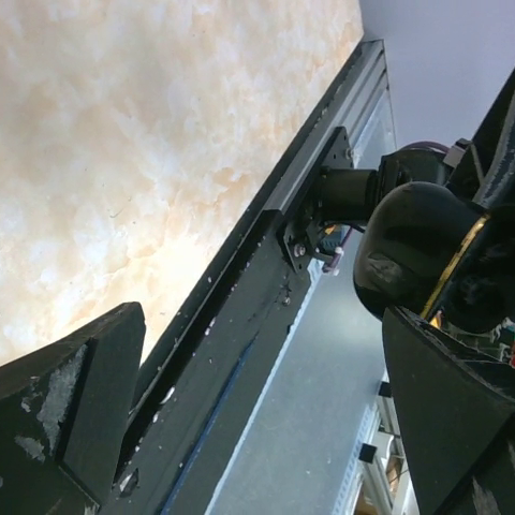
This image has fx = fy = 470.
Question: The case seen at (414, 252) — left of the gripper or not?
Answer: no

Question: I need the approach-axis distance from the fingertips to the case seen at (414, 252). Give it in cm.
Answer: 0.7 centimeters

